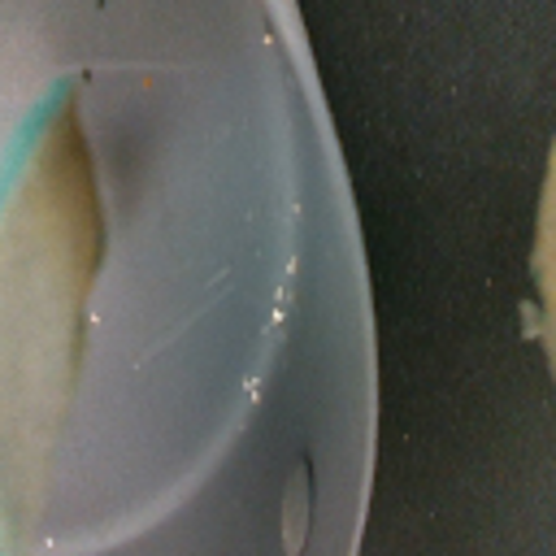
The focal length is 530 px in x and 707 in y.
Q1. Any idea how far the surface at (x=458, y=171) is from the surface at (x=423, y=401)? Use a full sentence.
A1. distance from the surface at (x=458, y=171) to the surface at (x=423, y=401) is roughly 4 cm

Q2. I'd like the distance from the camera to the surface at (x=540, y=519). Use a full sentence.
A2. The surface at (x=540, y=519) appears at a camera distance of 13 cm.

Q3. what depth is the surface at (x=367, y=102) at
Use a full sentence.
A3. From the lens, the surface at (x=367, y=102) is about 9 cm away.

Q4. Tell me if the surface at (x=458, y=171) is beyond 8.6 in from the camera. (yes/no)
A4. No

